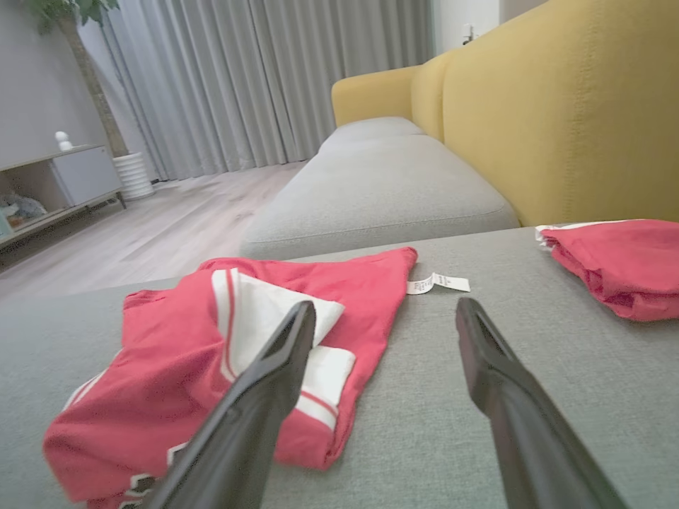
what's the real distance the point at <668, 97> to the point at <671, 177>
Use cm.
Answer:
12.0cm
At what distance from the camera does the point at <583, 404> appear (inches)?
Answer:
7.2in
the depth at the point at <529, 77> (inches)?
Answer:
23.9in
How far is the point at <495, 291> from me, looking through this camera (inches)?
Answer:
11.7in
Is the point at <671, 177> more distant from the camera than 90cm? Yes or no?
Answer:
No
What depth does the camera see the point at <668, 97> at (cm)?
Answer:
44.6cm
